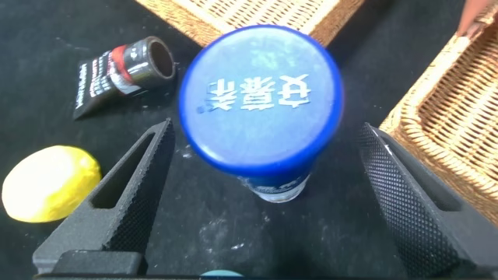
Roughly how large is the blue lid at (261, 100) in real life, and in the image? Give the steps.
Physical size ~ 4.8 cm
Edge pixels: (180, 100), (342, 100)
Size in the image = 342 - 180 = 162 px
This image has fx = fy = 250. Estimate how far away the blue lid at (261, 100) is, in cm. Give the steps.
Depth = focal length * physical size / size in the image = 250 * 4.8 / 162 = 7.4 cm
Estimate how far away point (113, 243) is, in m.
0.07
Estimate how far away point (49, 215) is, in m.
0.22
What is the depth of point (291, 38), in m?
0.08
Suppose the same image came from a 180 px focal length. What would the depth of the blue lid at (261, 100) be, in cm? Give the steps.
Depth = focal length * physical size / size in the image = 180 * 4.8 / 162 = 5.3 cm
